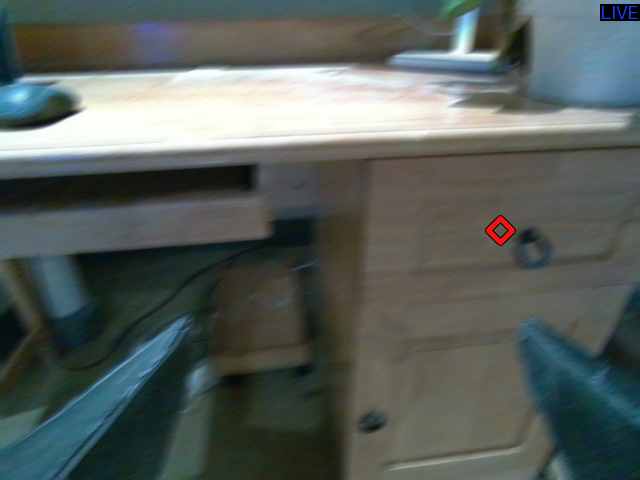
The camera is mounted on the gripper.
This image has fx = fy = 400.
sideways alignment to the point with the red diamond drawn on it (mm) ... 199 right
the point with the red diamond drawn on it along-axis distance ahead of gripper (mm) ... 331
